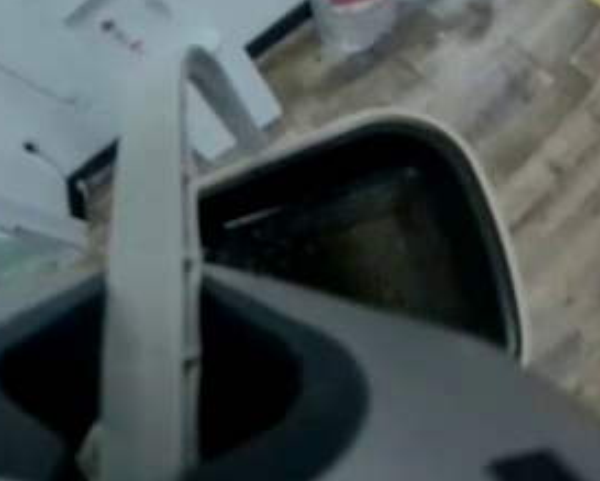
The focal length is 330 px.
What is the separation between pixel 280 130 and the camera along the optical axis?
1043mm

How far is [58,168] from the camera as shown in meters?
1.04

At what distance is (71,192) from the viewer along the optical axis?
1.12 metres

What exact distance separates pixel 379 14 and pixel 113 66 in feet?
2.64

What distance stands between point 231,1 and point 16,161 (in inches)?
37.53

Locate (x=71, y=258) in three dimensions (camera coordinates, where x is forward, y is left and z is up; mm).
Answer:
(1136, 856, -131)

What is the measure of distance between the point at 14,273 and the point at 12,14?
1217 mm

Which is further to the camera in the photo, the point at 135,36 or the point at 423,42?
the point at 423,42

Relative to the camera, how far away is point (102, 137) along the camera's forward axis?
40.31 inches

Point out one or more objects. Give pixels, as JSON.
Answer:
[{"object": "container", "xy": [409, 225]}, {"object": "handle", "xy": [152, 209]}]

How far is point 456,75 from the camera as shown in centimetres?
93.7

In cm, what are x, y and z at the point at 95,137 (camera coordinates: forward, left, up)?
(100.6, 72.1, 33.9)

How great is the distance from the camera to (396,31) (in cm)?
99.3

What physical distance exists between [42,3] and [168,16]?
25.4cm

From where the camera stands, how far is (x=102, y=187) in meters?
1.19

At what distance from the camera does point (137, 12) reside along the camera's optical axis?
46.2 cm
